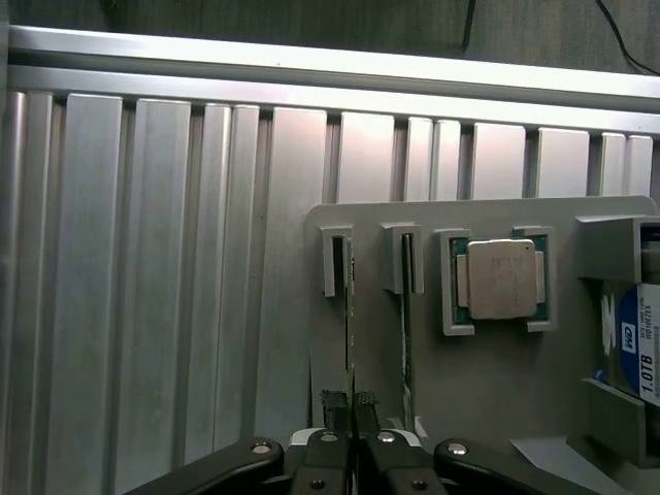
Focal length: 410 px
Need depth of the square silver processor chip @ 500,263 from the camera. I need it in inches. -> 8.7
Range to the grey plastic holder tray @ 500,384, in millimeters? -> 235
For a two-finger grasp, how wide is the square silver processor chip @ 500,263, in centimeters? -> 3.8
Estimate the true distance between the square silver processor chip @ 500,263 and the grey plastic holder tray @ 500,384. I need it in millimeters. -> 72
